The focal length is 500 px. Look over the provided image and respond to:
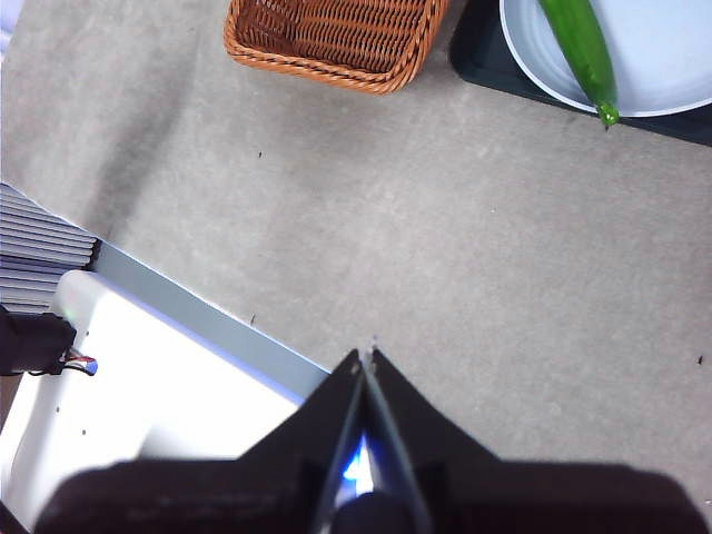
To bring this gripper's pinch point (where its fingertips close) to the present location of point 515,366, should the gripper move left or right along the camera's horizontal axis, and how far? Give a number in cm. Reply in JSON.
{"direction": "right", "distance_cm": 10.9}

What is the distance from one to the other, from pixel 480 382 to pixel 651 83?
0.239 meters

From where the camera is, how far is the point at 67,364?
558 millimetres

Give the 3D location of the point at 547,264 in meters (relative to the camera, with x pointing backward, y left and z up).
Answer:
(-0.363, -0.132, 0.001)

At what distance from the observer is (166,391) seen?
504mm

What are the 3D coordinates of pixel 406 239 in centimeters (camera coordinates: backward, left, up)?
(-41.0, -3.4, 2.1)

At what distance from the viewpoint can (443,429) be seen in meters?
0.088

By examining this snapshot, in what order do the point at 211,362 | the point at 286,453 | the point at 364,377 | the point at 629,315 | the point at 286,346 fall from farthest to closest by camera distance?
1. the point at 211,362
2. the point at 286,346
3. the point at 629,315
4. the point at 364,377
5. the point at 286,453

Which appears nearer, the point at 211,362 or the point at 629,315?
the point at 629,315

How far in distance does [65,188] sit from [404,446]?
2.134 ft

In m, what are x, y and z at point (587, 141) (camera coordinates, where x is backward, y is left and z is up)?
(-0.363, -0.161, 0.089)

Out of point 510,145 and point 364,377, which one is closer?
point 364,377

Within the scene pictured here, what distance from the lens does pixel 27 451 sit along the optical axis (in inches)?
23.02

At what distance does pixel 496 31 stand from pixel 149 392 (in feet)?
1.524

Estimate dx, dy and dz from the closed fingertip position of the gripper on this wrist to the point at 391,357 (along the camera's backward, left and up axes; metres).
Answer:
(-0.270, -0.021, -0.049)

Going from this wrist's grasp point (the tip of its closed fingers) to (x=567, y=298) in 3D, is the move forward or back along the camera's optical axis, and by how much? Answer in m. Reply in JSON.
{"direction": "forward", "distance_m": 0.221}

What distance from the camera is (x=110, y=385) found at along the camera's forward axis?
537mm

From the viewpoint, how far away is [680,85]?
13.19 inches

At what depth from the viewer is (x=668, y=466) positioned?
318 mm

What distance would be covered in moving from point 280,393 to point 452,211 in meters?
0.219

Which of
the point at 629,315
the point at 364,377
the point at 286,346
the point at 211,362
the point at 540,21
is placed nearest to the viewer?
the point at 364,377

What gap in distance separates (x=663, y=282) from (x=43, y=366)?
0.580m

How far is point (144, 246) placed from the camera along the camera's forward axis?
1.758ft

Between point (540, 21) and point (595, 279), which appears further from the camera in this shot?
point (540, 21)

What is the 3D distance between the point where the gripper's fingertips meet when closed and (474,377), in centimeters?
26.0

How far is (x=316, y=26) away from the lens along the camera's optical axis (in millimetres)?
466

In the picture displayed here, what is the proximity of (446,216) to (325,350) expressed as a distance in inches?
6.02
